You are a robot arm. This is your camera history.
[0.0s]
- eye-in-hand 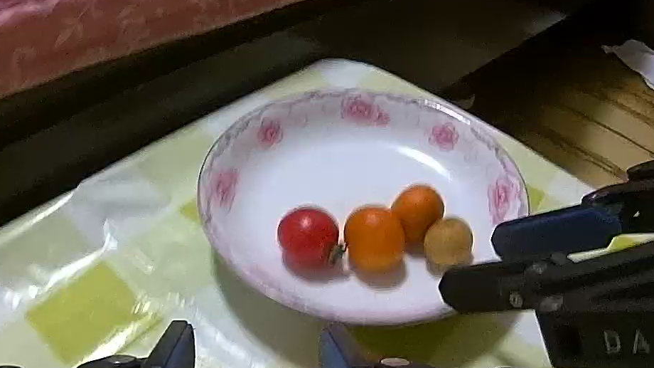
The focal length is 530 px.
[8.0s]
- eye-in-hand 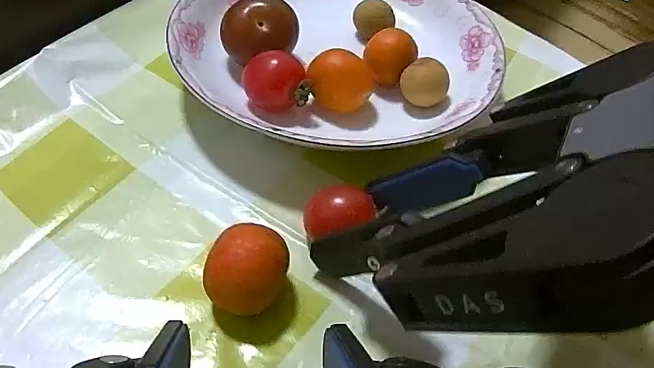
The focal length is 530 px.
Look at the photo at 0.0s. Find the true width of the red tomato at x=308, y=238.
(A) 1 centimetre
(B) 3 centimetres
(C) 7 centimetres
B
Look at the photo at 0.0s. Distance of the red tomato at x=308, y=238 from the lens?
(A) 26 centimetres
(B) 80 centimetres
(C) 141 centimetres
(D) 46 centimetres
A
